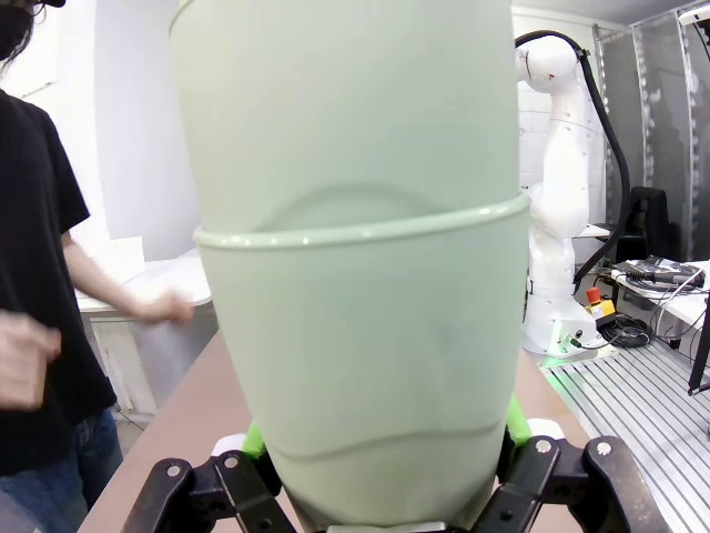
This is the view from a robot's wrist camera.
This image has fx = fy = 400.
**For this photo, is point (634, 97) or point (279, 243) closer to the camera? Use a full sentence.**
Of point (634, 97) and point (279, 243), the lower depth value goes to point (279, 243).

**the depth at point (64, 463)? Use a full sentence.**
From the look of it, point (64, 463) is 52.4 centimeters from the camera.

**Please report the distance between the lens and point (318, 230). Use a full sentence.**
From where the picture was taken, point (318, 230) is about 6.4 centimeters away.

**For this image, determine the depth of point (296, 192). Use a full sentence.**
The distance from the camera to point (296, 192) comes out to 6.3 centimeters.

**How far away from the viewer does point (270, 289) sit? Use a full sentence.**
Relative to the camera, point (270, 289) sits at a depth of 6.9 centimeters.

